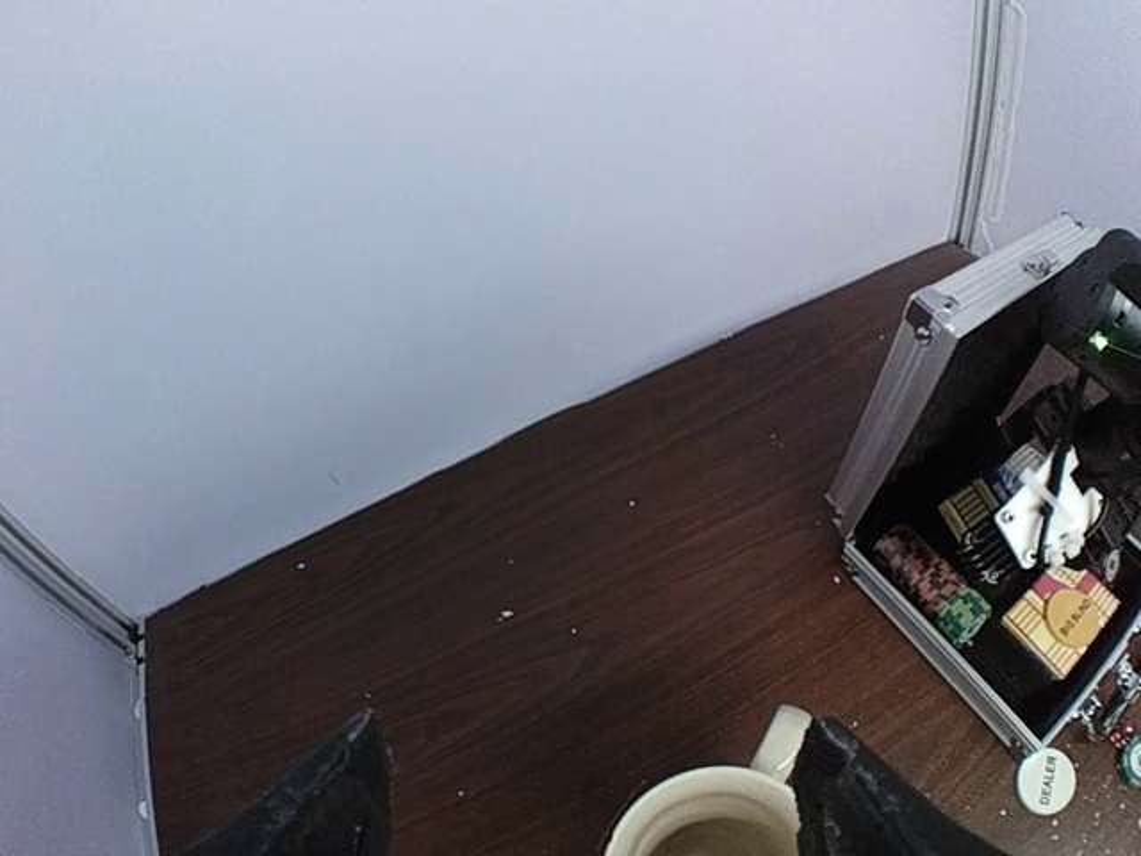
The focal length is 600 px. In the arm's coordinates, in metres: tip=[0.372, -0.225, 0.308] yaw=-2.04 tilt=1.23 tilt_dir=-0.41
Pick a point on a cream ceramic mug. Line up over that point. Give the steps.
Cream ceramic mug: pixel (710, 810)
Where the gripper would land: below the picture
Gap right in the picture: about 0.023 m
Gap up in the picture: about 0.032 m
Picture right, in the arm's axes = (cos(yaw), sin(yaw)) = (cos(-2.04), sin(-2.04)) = (-0.452, -0.892)
Picture up, in the arm's axes = (-sin(yaw), cos(yaw)) = (0.892, -0.452)
Move = gap right * picture right + gap up * picture up = 0.023 * (-0.452, -0.892) + 0.032 * (0.892, -0.452) = (0.018, -0.035) m
New position = tip + move = (0.372, -0.225) + (0.018, -0.035) = (0.390, -0.260) m
Length of the move = sqrt(0.018^2 + (-0.035)^2) = 0.039 m
Lined up already (within 0.02 m)? 0.039 >= 0.02, so no
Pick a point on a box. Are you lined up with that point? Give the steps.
Box: pixel (968, 339)
Where the gripper would land: below the picture
Gap right in the picture: about 0.173 m
Gap up in the picture: about 0.185 m
Picture right, in the arm's axes = (cos(yaw), sin(yaw)) = (cos(-2.04), sin(-2.04)) = (-0.452, -0.892)
Picture up, in the arm's axes = (-sin(yaw), cos(yaw)) = (0.892, -0.452)
Move = gap right * picture right + gap up * picture up = 0.173 * (-0.452, -0.892) + 0.185 * (0.892, -0.452) = (0.087, -0.238) m
New position = tip + move = (0.372, -0.225) + (0.087, -0.238) = (0.459, -0.463) m
Length of the move = sqrt(0.087^2 + (-0.238)^2) = 0.253 m
Lined up (within 0.02 m)? 0.253 >= 0.02, so no
